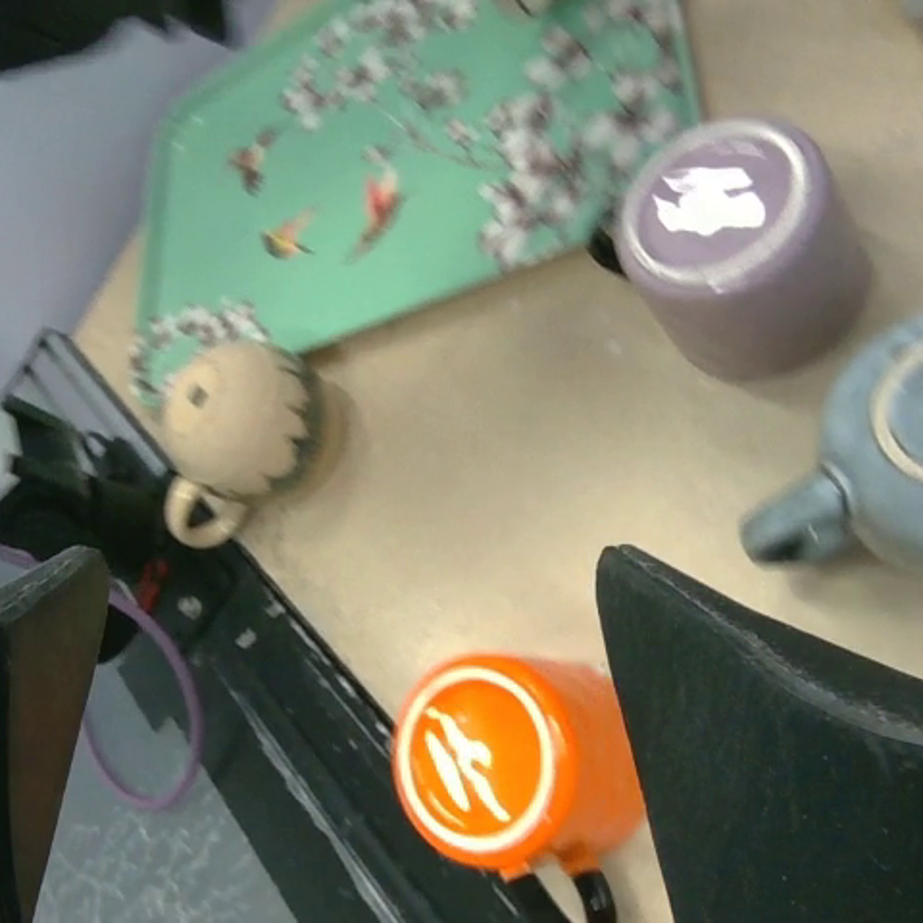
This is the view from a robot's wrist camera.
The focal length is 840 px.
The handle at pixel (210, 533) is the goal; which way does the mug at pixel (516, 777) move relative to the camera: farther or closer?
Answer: farther
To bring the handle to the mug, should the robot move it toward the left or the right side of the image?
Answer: right
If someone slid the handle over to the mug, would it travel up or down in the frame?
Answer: down
